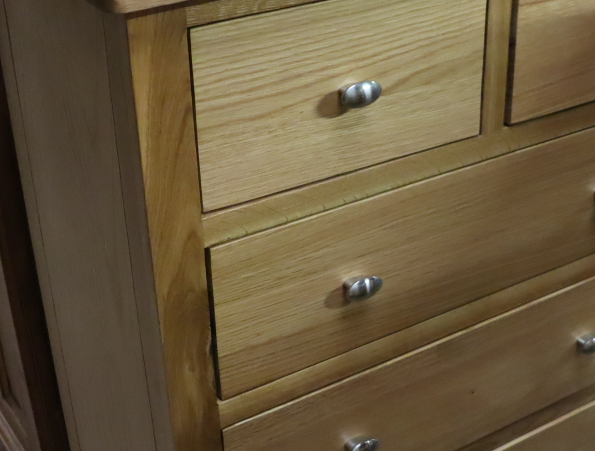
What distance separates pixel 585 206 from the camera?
1278mm

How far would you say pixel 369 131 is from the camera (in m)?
1.05

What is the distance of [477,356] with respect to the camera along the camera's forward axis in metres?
1.28

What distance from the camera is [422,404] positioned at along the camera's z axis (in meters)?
1.26

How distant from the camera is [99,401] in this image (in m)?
1.33

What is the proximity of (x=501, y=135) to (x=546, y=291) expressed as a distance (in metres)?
0.26

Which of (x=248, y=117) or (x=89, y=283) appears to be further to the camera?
(x=89, y=283)

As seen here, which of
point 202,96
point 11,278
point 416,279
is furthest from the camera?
point 11,278

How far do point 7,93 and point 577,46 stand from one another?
0.68 metres

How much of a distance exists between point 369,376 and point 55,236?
419 mm

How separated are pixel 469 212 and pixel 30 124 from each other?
1.69ft

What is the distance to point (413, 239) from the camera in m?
1.14

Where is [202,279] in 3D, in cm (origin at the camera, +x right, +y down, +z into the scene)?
(-9, 5, 102)

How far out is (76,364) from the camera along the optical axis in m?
1.38

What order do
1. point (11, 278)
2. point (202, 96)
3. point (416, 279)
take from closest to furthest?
1. point (202, 96)
2. point (416, 279)
3. point (11, 278)

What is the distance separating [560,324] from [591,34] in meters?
0.39

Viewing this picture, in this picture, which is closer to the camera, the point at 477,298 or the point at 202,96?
the point at 202,96

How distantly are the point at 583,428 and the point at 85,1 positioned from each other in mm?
938

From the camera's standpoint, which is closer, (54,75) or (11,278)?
(54,75)

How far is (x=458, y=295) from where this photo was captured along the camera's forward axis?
122cm

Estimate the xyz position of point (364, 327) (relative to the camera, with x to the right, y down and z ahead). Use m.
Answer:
(0.07, 0.11, 1.16)

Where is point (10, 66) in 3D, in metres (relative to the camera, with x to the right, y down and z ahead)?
(-0.33, -0.18, 1.25)

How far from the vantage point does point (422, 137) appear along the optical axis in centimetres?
109
